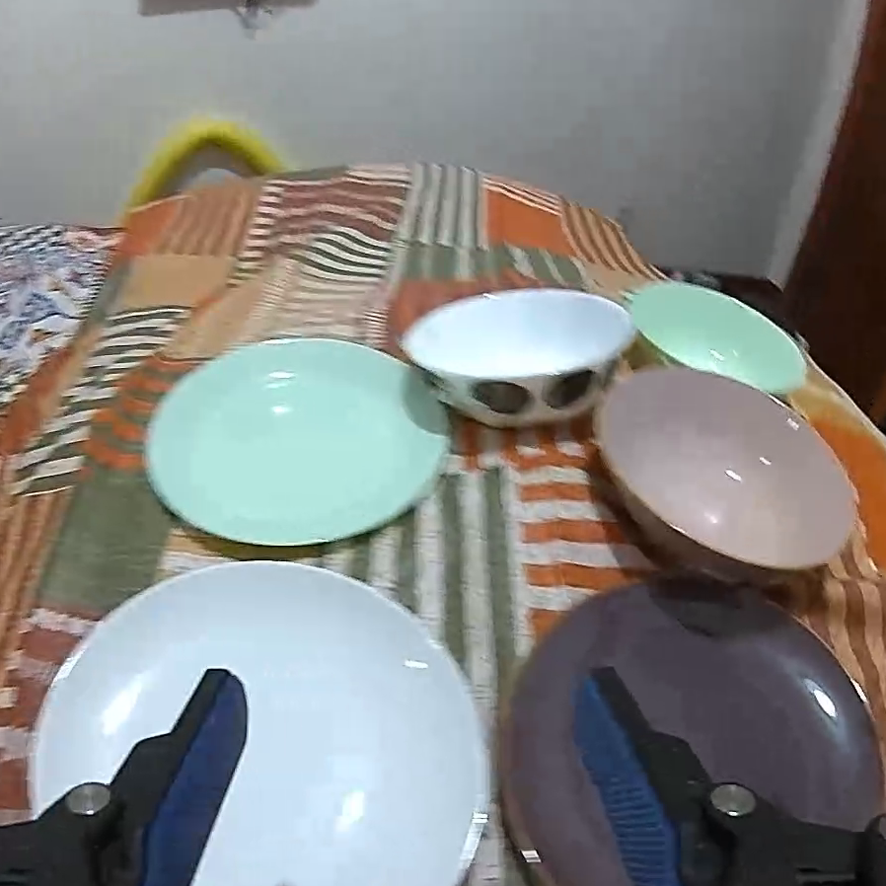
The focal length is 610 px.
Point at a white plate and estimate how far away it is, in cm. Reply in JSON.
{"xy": [265, 793], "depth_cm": 23.1}
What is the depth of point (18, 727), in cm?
24.0
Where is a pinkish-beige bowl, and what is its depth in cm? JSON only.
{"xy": [729, 478], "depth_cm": 33.8}
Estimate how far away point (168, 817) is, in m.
0.072
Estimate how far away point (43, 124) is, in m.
1.029
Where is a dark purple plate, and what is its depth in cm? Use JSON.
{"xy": [758, 691], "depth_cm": 25.3}
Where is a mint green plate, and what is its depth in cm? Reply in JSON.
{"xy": [300, 438], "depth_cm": 37.7}
